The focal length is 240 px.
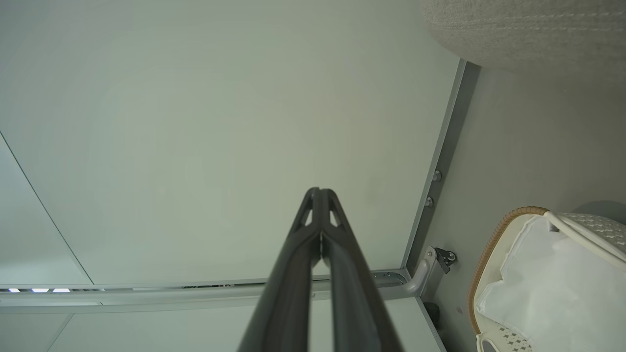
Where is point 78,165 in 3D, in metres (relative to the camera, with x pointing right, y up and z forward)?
(-0.618, 0.028, 0.602)

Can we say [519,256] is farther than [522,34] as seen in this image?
Yes

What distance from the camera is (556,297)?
1.228ft

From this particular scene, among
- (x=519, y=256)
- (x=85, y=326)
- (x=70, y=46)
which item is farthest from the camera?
(x=85, y=326)

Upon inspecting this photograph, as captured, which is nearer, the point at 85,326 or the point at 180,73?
the point at 180,73

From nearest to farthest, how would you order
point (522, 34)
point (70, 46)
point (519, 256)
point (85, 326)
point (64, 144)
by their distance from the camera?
point (522, 34), point (519, 256), point (70, 46), point (64, 144), point (85, 326)

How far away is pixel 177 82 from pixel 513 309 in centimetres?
83.4

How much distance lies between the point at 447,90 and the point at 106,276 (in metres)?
1.222

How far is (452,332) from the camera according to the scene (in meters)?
0.731

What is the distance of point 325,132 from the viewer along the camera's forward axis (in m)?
0.638

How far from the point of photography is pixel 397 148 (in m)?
0.676

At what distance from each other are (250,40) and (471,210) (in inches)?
27.82

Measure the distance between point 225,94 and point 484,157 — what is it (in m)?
0.665

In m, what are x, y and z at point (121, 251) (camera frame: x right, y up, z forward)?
(-0.623, -0.246, 0.753)

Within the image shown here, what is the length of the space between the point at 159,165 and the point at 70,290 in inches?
24.73

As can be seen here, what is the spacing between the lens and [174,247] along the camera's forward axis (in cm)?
77.1

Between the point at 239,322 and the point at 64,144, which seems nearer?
the point at 64,144

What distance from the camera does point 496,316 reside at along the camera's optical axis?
43.6 cm

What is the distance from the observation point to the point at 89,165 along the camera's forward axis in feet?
1.995

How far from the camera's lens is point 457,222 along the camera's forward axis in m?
0.708

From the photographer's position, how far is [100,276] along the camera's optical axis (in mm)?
798

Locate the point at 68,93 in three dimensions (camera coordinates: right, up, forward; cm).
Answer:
(-56.4, 19.0, 52.0)

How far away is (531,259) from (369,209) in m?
0.424
